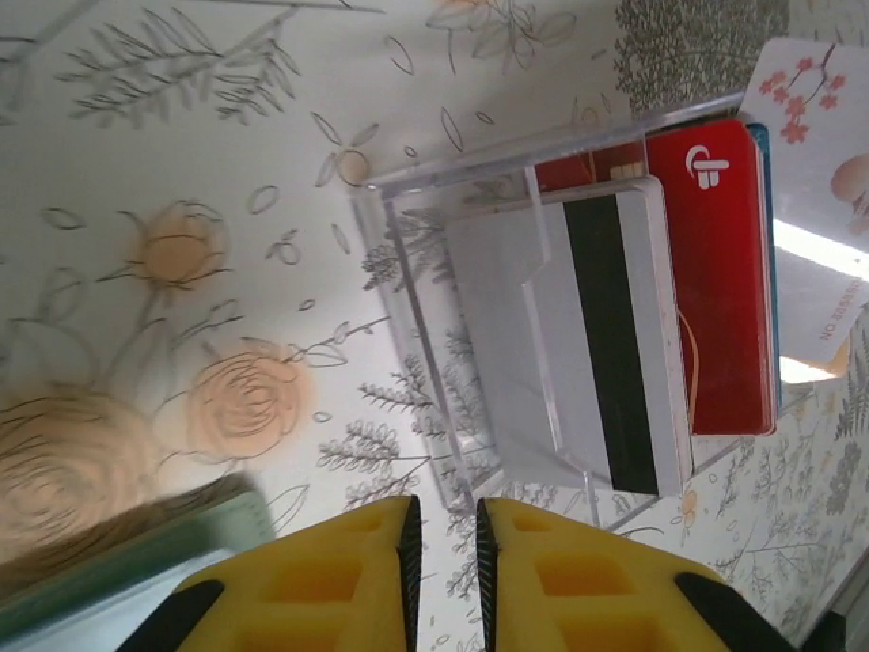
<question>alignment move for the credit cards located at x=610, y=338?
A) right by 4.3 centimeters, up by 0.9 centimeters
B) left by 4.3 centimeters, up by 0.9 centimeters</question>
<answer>A</answer>
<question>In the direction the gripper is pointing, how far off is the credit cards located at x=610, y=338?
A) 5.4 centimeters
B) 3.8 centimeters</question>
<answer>A</answer>
